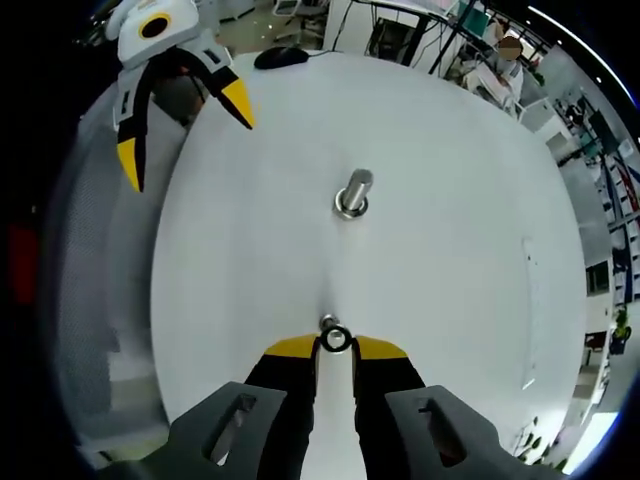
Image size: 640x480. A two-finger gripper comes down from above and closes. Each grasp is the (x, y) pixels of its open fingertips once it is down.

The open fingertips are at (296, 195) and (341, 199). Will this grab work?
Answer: No

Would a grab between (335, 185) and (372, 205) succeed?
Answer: Yes

